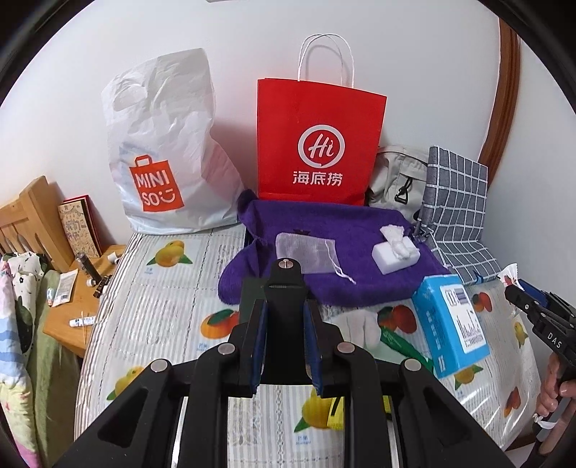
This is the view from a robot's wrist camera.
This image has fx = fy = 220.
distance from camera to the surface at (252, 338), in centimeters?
Approximately 8.3 centimeters.
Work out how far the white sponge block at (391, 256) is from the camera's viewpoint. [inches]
The white sponge block at (391, 256) sits about 13.9 inches away.
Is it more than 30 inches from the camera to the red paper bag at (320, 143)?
no
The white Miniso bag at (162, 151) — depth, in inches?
10.1 inches, roughly.
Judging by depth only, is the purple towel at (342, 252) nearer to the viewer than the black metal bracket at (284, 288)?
no
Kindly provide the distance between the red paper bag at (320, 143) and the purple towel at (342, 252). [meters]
Somewhere around 0.200 meters.
